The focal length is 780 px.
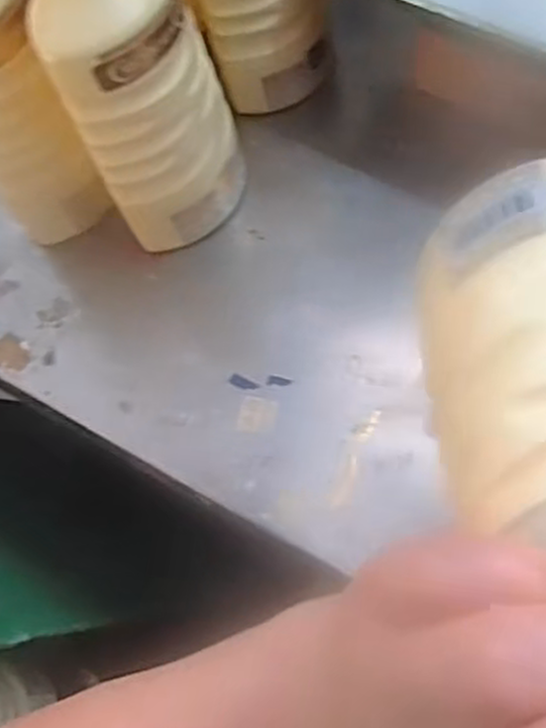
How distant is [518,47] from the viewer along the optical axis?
1.393ft

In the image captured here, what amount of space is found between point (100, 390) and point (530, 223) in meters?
0.330

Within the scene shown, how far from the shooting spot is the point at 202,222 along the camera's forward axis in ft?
1.776

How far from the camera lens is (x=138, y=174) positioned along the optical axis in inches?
19.29

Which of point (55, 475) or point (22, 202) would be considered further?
point (55, 475)

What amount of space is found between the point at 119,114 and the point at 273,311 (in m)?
0.152

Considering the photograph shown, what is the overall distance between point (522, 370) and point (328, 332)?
288 mm

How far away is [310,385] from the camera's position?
48.6cm

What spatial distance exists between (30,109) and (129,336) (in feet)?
0.489

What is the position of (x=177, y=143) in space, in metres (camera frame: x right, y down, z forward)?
(-0.054, -0.134, 0.478)

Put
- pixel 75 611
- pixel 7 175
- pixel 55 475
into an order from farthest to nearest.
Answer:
pixel 55 475 > pixel 75 611 > pixel 7 175

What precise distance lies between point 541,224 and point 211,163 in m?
0.303

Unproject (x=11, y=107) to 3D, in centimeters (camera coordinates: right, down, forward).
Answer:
(-14.7, -14.9, 47.4)

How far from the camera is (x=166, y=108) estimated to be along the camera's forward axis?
1.491 feet

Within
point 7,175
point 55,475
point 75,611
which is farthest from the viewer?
point 55,475

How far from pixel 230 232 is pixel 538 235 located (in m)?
0.330

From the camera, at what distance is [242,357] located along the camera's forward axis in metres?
0.504

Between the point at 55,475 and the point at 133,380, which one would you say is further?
the point at 55,475

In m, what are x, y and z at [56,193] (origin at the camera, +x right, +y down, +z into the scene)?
(-0.138, -0.114, 0.538)

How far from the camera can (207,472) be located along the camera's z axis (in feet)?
1.559

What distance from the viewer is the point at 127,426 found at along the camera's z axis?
1.630ft

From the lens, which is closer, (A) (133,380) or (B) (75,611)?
(A) (133,380)

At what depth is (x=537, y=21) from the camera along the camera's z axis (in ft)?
1.422
